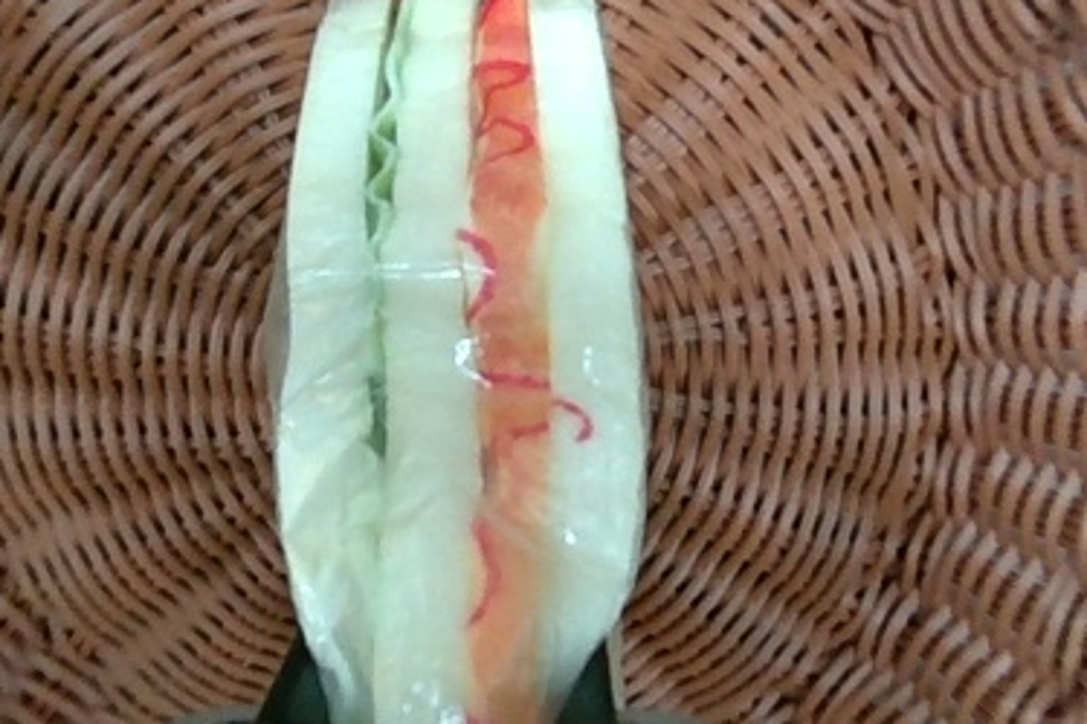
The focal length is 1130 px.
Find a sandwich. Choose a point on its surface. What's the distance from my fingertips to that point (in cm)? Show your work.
Where the fingertips would meet: pixel (460, 661), depth ~ 16.3 cm
Sandwich: pixel (456, 548), depth ~ 14.1 cm
Ahead = object depth - fingertip depth = 14.1 - 16.3 = -2.2 cm
Right of the fingertips ~ 0.1 cm
Down from the fingertips ~ -2.1 cm
Total distance = sqrt(ahead**2 + right**2 + down**2) = sqrt((-2.2)**2 + 0.1**2 + (-2.1)**2) = 3.0 cm
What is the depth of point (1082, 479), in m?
0.209
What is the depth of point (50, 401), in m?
0.239
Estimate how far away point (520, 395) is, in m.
0.150
